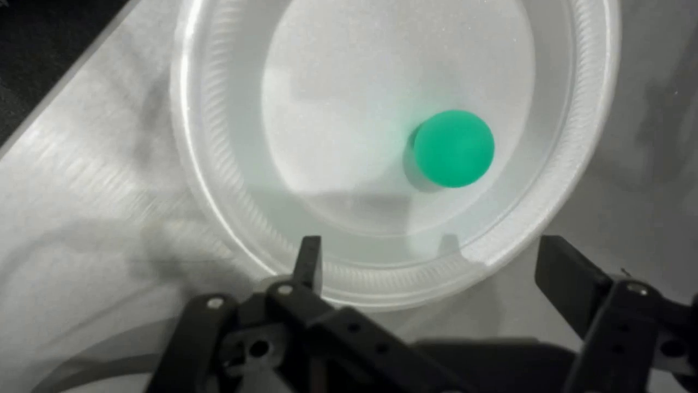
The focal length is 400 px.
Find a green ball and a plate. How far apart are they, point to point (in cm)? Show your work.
Green ball: at (454, 148), depth ~ 19.5 cm
Plate: at (355, 71), depth ~ 19.7 cm
Difference across the image ~ 6.1 cm
Depth difference = 19.7 - 19.5 = 0.2 cm
Distance = sqrt(difference across the image**2 + depth difference**2) = sqrt(6.1**2 + 0.2**2) = 6.1 cm
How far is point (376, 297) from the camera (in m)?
0.228
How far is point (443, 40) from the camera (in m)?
0.205
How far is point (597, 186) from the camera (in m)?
0.283
